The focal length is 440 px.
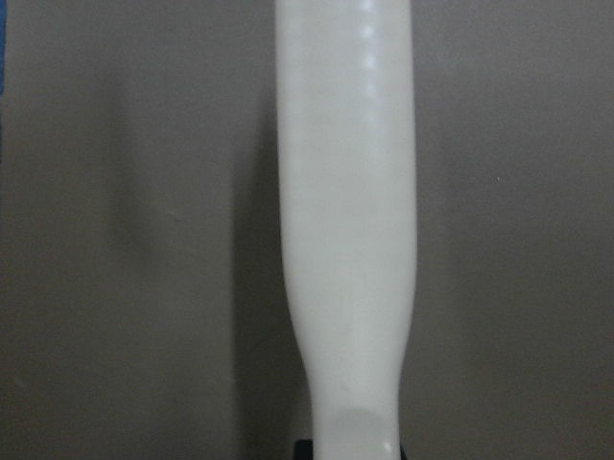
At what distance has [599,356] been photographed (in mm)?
257

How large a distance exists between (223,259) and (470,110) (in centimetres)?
16.6

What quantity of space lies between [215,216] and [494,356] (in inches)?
7.14

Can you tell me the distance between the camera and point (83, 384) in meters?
0.26

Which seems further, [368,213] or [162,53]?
[162,53]

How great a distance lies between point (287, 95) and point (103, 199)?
171mm

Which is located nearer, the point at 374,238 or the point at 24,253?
the point at 374,238

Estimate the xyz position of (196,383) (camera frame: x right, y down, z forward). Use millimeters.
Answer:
(-65, 90, 256)

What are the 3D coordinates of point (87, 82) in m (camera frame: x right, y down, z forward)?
(-0.128, -0.085, 0.257)

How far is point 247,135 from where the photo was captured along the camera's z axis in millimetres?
255

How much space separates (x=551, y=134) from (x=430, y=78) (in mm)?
77

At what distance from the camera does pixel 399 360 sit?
129 millimetres

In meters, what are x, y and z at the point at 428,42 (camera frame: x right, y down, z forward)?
(0.069, -0.107, 0.255)

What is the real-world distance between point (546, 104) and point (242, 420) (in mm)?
252

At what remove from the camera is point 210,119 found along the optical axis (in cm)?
25.5

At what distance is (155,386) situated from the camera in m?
0.26

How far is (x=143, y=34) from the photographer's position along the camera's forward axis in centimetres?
25.6

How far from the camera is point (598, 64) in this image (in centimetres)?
25.3

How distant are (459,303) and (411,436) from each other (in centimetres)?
8.2

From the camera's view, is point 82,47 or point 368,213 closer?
point 368,213

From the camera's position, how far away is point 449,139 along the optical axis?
25.6 centimetres
